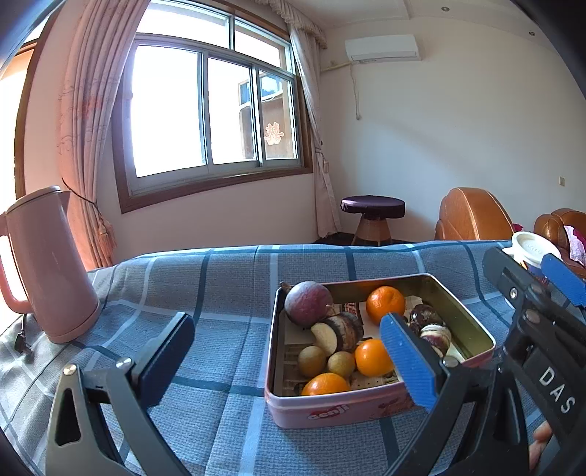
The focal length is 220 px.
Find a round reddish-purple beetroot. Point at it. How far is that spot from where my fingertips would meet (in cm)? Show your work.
Where the fingertips would meet: at (286, 308), depth ≈ 13.1 cm
Round reddish-purple beetroot: at (308, 301), depth ≈ 21.2 cm
Forward = object depth - fingertip depth = 21.2 - 13.1 = 8.1 cm
Right of the fingertips ≈ 2.1 cm
Down from the fingertips ≈ 1.4 cm
Distance = sqrt(forward^2 + right^2 + down^2) = sqrt(8.1^2 + 2.1^2 + 1.4^2) = 8.5 cm
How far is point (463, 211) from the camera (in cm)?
99.0
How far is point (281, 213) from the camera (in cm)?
191.8
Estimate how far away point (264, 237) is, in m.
1.777
